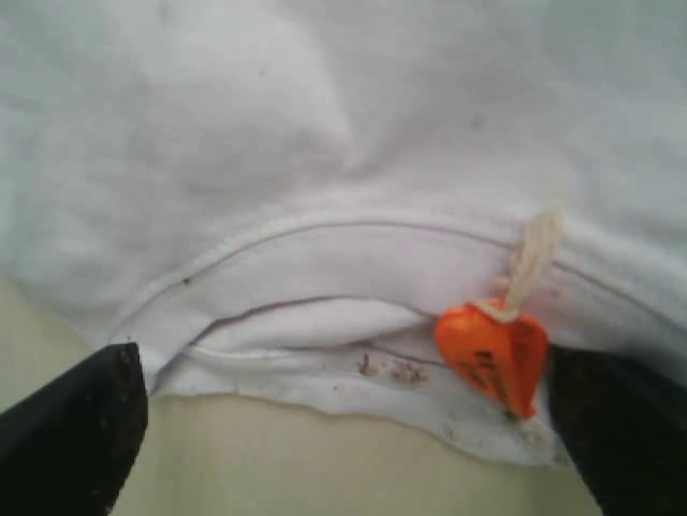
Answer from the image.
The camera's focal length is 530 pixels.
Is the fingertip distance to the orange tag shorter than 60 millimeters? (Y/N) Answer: Y.
